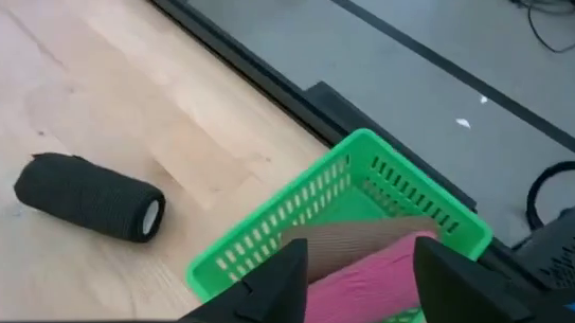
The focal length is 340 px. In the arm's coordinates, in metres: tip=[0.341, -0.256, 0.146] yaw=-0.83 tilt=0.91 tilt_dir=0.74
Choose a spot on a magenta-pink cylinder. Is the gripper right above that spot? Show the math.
Magenta-pink cylinder: pixel (359, 294)
Where the gripper would land: (345, 313)
Error right in the picture ≈ 0.008 m
Error up in the picture ≈ 0.009 m
Picture right, in the arm's axes = (cos(yaw), sin(yaw)) = (cos(-0.83), sin(-0.83)) = (0.675, -0.738)
Picture up, in the arm's axes = (-sin(yaw), cos(yaw)) = (0.738, 0.675)
Move = error right × picture right + error up × picture up = 0.008 × (0.675, -0.738) + 0.009 × (0.738, 0.675) = (0.012, 0.000) m
Target = tip + move = (0.341, -0.256) + (0.012, 0.000) = (0.353, -0.256) m
Length of the move = √(0.012² + 0.000²) = 0.012 m
Lined up (within 0.02 m)? 0.012 < 0.02, so yes
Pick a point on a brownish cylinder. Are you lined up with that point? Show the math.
Brownish cylinder: pixel (341, 243)
Where the gripper would land: (345, 313)
Error right in the picture ≈ -0.001 m
Error up in the picture ≈ 0.045 m
Picture right, in the arm's axes = (cos(yaw), sin(yaw)) = (cos(-0.83), sin(-0.83)) = (0.675, -0.738)
Picture up, in the arm's axes = (-sin(yaw), cos(yaw)) = (0.738, 0.675)
Move = error right × picture right + error up × picture up = -0.001 × (0.675, -0.738) + 0.045 × (0.738, 0.675) = (0.033, 0.031) m
Target = tip + move = (0.341, -0.256) + (0.033, 0.031) = (0.374, -0.225) m
Length of the move = √(0.033² + 0.031²) = 0.045 m
Lined up (within 0.02 m)? 0.045 ≥ 0.02, so no
